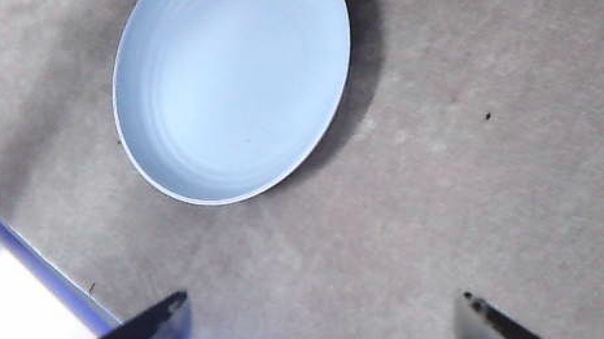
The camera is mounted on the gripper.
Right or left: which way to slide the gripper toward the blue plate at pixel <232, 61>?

left

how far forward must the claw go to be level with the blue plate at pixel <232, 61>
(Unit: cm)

32.5

